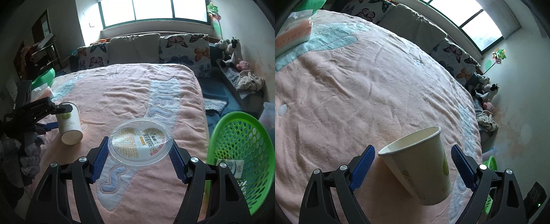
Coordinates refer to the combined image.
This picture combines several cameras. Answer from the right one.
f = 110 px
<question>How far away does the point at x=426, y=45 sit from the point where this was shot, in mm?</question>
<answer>It's 815 mm away.</answer>
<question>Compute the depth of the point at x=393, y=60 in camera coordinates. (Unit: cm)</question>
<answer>23.1 cm from the camera.</answer>
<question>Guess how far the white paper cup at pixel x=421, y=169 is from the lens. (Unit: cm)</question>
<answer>Looks like 8.3 cm.</answer>
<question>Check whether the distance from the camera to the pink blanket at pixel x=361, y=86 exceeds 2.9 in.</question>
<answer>yes</answer>
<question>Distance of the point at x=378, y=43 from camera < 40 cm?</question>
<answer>yes</answer>
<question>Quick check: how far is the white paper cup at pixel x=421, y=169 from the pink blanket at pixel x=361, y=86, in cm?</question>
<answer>Looks like 14.7 cm.</answer>
